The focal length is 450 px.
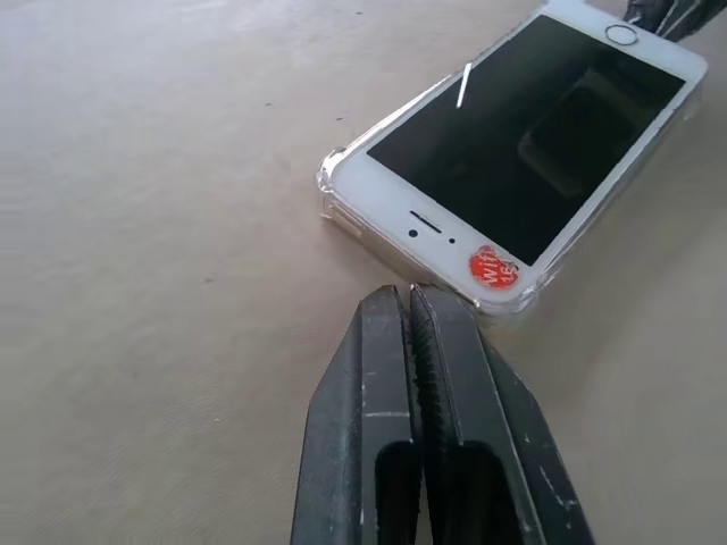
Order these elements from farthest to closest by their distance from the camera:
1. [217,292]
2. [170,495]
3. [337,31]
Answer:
[337,31], [217,292], [170,495]

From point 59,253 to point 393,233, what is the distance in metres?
0.079

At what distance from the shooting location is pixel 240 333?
3.81 inches

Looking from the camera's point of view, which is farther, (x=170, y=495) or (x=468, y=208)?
(x=468, y=208)

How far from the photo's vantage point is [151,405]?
8.7 cm

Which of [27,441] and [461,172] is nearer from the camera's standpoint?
[27,441]

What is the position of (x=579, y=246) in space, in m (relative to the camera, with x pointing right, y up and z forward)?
(0.057, 0.007, 0.117)

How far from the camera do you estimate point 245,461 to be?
82 mm

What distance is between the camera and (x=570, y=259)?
11.5cm

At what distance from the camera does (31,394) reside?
3.42 inches

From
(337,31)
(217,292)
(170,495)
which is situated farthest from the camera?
(337,31)

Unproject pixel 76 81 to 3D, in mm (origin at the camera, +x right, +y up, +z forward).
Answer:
(-90, 61, 139)

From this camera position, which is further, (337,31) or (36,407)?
(337,31)

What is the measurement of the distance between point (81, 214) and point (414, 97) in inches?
4.01

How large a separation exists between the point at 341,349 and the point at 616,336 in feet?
0.225

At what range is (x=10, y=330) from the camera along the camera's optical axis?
0.093m

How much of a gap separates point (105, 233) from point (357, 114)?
0.259 feet

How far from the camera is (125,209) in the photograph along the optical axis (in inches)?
4.46

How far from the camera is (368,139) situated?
0.115 meters

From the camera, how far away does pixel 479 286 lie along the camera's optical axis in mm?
97

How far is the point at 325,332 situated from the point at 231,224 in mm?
39

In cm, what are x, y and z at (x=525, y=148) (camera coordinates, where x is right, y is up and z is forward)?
(4.3, 3.3, 11.8)

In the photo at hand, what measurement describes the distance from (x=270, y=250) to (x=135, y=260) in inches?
1.25
